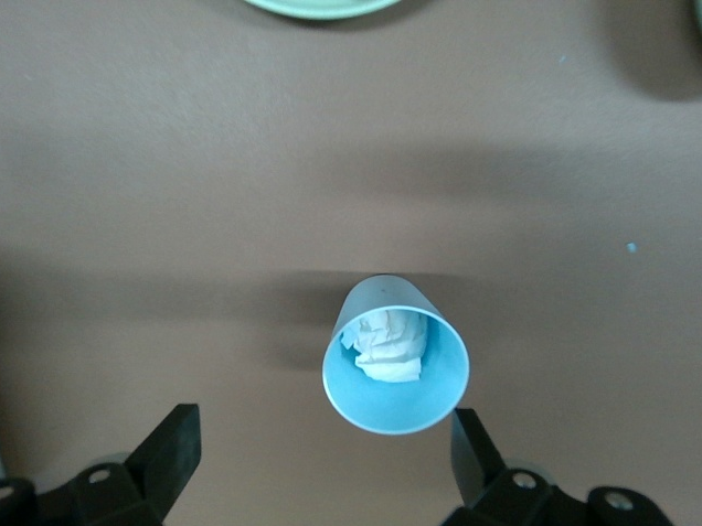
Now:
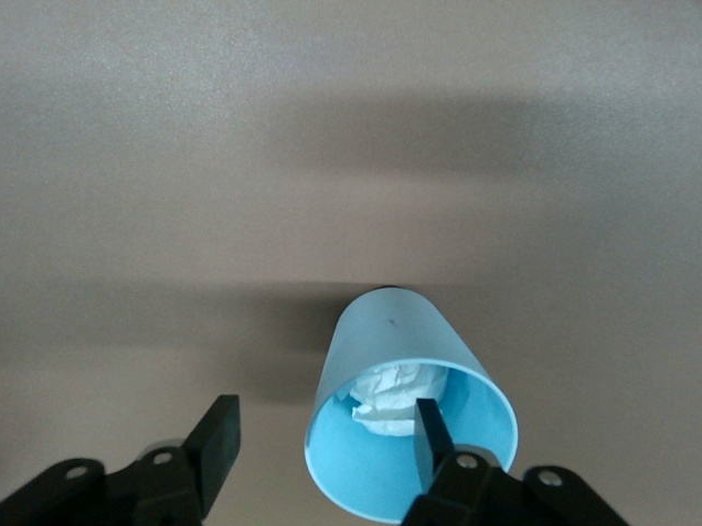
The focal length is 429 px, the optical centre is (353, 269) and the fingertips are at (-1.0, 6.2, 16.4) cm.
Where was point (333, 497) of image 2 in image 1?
[346, 415]
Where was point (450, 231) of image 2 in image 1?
[430, 234]
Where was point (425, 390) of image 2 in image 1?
[408, 344]
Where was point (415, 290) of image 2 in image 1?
[403, 277]
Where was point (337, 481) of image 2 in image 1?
[347, 406]
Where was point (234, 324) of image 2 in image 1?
[264, 303]
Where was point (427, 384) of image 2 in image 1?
[410, 339]
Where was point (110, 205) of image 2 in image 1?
[180, 213]
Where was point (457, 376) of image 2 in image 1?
[433, 338]
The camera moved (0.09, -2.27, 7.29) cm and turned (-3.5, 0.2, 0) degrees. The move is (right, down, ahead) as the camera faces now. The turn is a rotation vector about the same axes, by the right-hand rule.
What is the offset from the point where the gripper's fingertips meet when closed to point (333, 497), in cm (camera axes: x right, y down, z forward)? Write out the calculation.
Same point in image 1: (346, 415)
Lens distortion: small
Corrected for the turn = (346, 415) rotated by (3.5, -0.2, 0) degrees = (345, 386)
Shift in y = 386 − 497 = -111 px
Pixels from centre = 386 − 269 = 117 px
Depth = (focal length × move down − pixels from centre × move ahead) ÷ shift = (429 × (-2.27) − 117 × 7.29) ÷ (-111) = (-973.83 − 852.93) ÷ (-111) = -1826.76 ÷ (-111) = 16.5 cm
Right of the camera = (x − centre x) × depth ÷ focal length = (333 − 353) × 16.5 ÷ 429 = -0.8 cm
Down from the camera = (y − centre y) × depth ÷ focal length = (497 − 269) × 16.5 ÷ 429 = 8.8 cm
From the fingertips = (right, down, depth) − fingertips = (-0.8, 8.8, 16.5) − (-1.0, 6.2, 16.4) = (0.2, 2.6, 0.1) cm
If I closed now, would that point be between the fingertips? no
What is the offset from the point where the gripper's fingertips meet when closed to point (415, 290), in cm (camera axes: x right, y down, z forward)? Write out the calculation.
Same point in image 1: (403, 277)
Lens distortion: small
Corrected for the turn = (403, 277) rotated by (3.5, -0.2, 0) degrees = (402, 251)
Shift in y = 251 − 290 = -39 px
Pixels from centre = 251 − 269 = -18 px
Depth = (focal length × move down − pixels from centre × move ahead) ÷ shift = (429 × (-2.27) − (-18) × 7.29) ÷ (-39) = (-973.83 − (-131.22)) ÷ (-39) = -842.61 ÷ (-39) = 21.6 cm
Right of the camera = (x − centre x) × depth ÷ focal length = (415 − 353) × 21.6 ÷ 429 = 3.1 cm
Down from the camera = (y − centre y) × depth ÷ focal length = (290 − 269) × 21.6 ÷ 429 = 1.1 cm
From the fingertips = (right, down, depth) − fingertips = (3.1, 1.1, 21.6) − (-1.0, 6.2, 16.4) = (4.1, -5.1, 5.2) cm
If I closed now, would that point be between the fingertips? no
